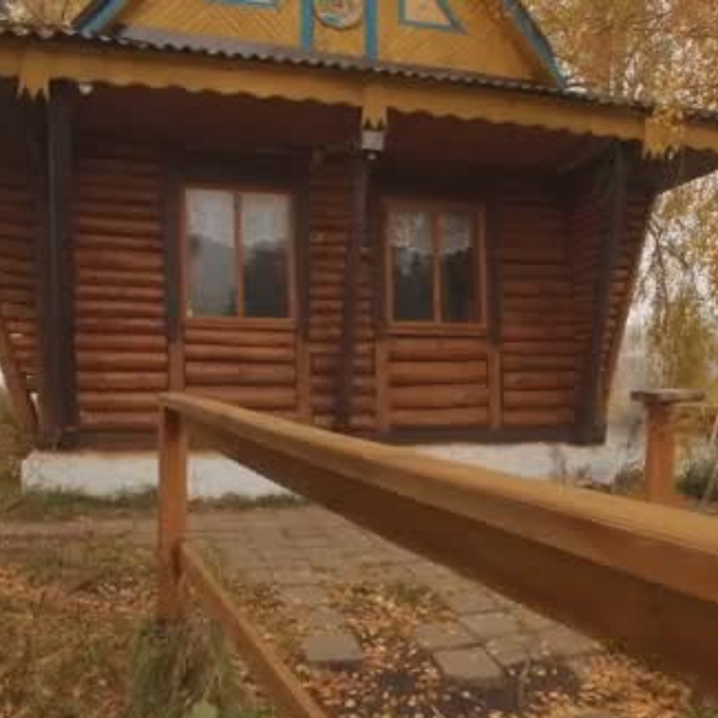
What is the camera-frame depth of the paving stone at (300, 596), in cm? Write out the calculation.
Edge pixels: (279, 595), (327, 595)
Physical size parallel to the image plane ≈ 25.8 cm
Size in pixels = 327 - 279 = 48 px
Focal length ≈ 760 px
Distance = focal length · physical size / size in pixels = 760 · 25.8 / 48 = 408.5 cm
